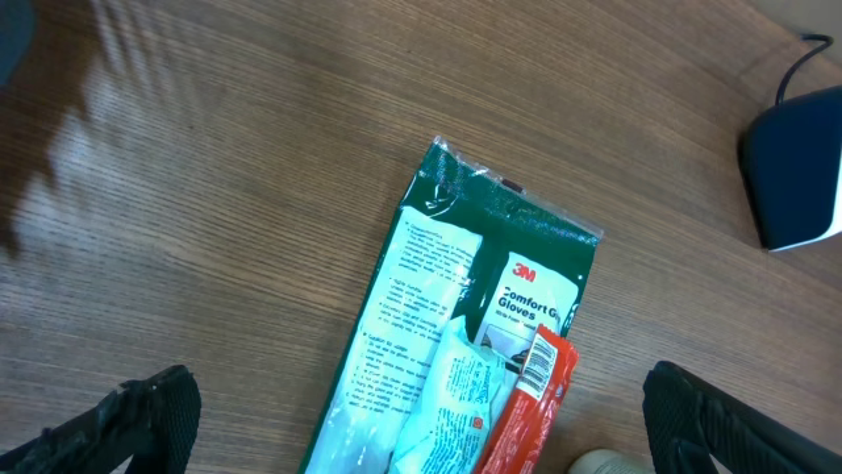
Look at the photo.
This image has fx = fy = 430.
**Question:** How far is the fingertip position from the red tube pack, in cm? Just the number.
**Answer:** 14.5

